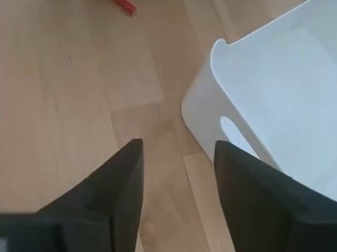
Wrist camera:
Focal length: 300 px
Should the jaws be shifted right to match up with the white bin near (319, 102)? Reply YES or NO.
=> YES.
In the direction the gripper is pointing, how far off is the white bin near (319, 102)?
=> About 172 millimeters.
